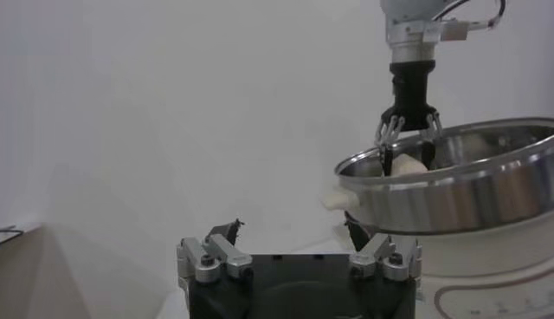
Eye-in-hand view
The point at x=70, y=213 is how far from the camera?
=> Roughly 63.6 cm.
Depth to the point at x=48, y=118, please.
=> Somewhere near 60.4 cm.
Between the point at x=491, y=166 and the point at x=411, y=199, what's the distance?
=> Somewhere around 8.0 cm.
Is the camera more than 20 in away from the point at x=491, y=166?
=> no
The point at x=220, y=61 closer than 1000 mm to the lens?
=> yes
